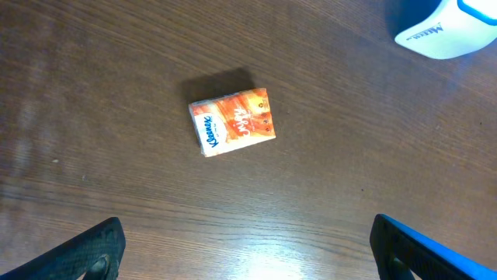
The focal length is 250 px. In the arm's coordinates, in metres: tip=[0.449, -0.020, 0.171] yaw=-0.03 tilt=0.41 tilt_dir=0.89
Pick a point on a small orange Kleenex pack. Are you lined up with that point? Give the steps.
Small orange Kleenex pack: pixel (231, 117)
Going straight down, the gripper lands at: (206, 155)
Error right in the image ≈ 0.025 m
Error up in the image ≈ 0.036 m
Image right, in the arm's axes = (cos(yaw), sin(yaw)) = (cos(-0.03), sin(-0.03)) = (1.000, -0.030)
Image up, in the arm's axes = (-sin(yaw), cos(yaw)) = (0.030, 1.000)
Move = error right × image right + error up × image up = 0.025 × (1.000, -0.030) + 0.036 × (0.030, 1.000) = (0.026, 0.035) m
Target = tip + move = (0.449, -0.020) + (0.026, 0.035) = (0.475, 0.015) m
Length of the move = √(0.026² + 0.035²) = 0.044 m
Lined up (within 0.02 m)? 0.044 ≥ 0.02, so no
